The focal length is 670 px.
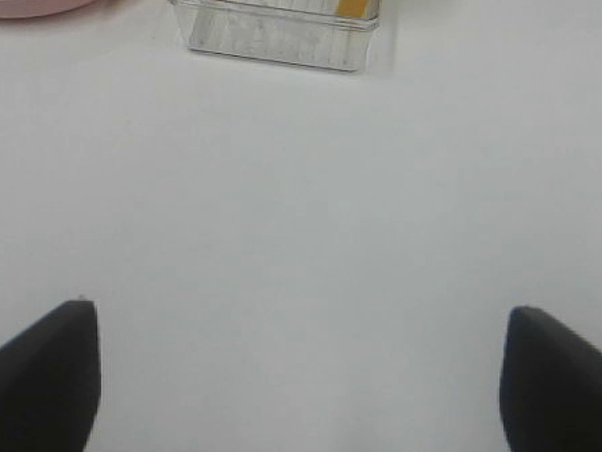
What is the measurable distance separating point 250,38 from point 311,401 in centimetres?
23.1

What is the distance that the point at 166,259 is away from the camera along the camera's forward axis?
0.365 m

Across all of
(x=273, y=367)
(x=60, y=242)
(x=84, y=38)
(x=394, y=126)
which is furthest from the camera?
(x=84, y=38)

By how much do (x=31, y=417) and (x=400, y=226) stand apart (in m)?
0.302

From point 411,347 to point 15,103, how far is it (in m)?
0.277

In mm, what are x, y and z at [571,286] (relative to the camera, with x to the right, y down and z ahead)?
(145, 32, 365)

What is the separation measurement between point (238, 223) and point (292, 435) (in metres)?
0.117

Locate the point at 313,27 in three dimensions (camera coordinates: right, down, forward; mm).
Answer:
(8, -124, 413)

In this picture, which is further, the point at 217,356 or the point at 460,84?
the point at 460,84

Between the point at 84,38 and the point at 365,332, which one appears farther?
the point at 84,38

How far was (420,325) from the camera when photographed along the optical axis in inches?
13.83

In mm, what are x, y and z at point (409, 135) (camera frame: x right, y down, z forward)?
(67, -56, 413)

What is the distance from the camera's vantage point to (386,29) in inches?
18.12

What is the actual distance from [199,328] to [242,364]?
2.9 cm

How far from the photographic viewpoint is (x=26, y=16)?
451 millimetres

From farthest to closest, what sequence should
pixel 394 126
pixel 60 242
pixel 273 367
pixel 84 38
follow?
pixel 84 38 > pixel 394 126 > pixel 60 242 > pixel 273 367

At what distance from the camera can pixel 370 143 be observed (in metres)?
0.409

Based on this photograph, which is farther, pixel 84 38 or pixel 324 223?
pixel 84 38

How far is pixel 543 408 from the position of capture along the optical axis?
107 millimetres

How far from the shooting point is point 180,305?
35.2cm

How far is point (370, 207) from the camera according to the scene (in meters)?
0.386

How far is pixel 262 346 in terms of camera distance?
34.3 centimetres

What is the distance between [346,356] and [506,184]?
0.475 ft
